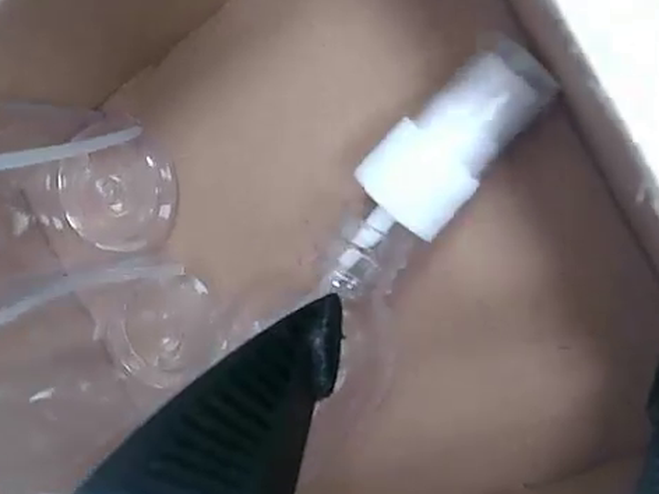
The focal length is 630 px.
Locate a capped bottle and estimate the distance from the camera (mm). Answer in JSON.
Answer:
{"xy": [441, 163], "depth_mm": 141}

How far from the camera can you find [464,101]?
139 millimetres

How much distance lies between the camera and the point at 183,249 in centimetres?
18.8

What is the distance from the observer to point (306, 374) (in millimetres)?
124

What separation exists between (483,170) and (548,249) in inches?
0.98

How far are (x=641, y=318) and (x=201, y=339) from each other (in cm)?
12.0

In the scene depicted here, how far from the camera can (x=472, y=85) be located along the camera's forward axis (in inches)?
5.46

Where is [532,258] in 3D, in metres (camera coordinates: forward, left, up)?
(0.152, -0.050, -0.003)

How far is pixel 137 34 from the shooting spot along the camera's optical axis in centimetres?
16.6

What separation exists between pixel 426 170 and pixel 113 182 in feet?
0.322

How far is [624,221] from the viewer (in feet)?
0.470

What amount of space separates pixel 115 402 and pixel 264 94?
0.105 metres

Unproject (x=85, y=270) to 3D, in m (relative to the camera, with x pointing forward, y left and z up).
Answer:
(0.199, 0.074, -0.007)

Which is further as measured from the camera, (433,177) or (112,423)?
(112,423)

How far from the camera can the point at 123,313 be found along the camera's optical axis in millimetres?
197

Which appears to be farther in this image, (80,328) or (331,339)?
(80,328)

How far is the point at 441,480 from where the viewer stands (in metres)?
0.167
